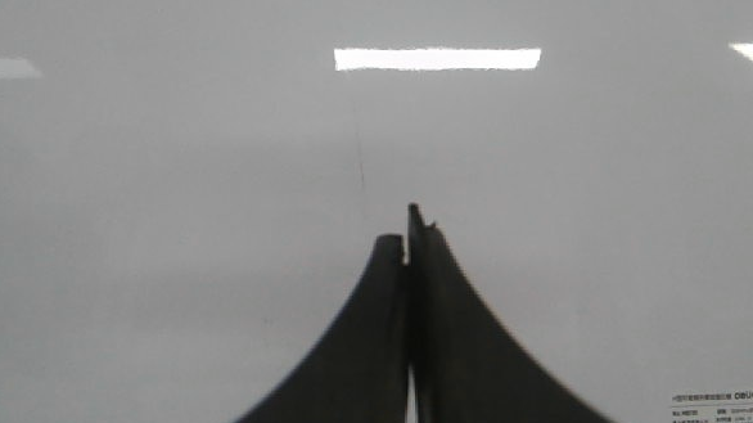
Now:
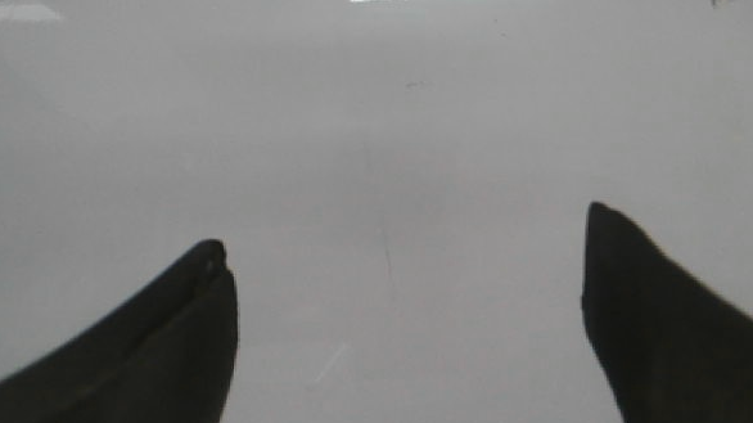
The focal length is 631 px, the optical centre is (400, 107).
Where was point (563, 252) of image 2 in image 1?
[550, 177]
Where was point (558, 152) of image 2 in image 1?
[546, 64]
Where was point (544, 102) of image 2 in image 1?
[532, 9]
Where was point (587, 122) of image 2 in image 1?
[578, 33]
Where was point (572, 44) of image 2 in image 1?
out of view
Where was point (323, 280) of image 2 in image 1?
[289, 199]
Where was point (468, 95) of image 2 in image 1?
out of view
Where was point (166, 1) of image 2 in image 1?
out of view
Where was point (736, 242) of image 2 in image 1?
[734, 173]
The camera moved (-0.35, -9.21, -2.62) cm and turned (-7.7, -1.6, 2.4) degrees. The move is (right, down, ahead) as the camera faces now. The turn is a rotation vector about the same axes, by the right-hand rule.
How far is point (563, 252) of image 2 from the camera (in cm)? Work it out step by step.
In image 1: (550, 177)
Lens distortion: small
With the camera's turn undone = (550, 177) rotated by (7.7, 1.6, -2.4) degrees = (569, 85)
Disparity in y = 85 − 252 = -167 px
Pixels from centre = 85 − 107 = -22 px
Depth = (focal length × move down − pixels from centre × move ahead) / disparity = (631 × (-9.21) − (-22) × (-2.62)) / (-167) = (-5811.51 − 57.64) / (-167) = -5869.15 / (-167) = 35.1 cm
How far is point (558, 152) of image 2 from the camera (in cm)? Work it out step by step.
In image 1: (546, 64)
Lens distortion: small
With the camera's turn undone = (546, 64) rotated by (7.7, 1.6, -2.4) degrees = (564, -30)
Disparity in y = -30 − 152 = -182 px
Pixels from centre = -30 − 107 = -137 px
Depth = (focal length × move down − pixels from centre × move ahead) / disparity = (631 × (-9.21) − (-137) × (-2.62)) / (-182) = (-5811.51 − 358.94) / (-182) = -6170.45 / (-182) = 33.9 cm
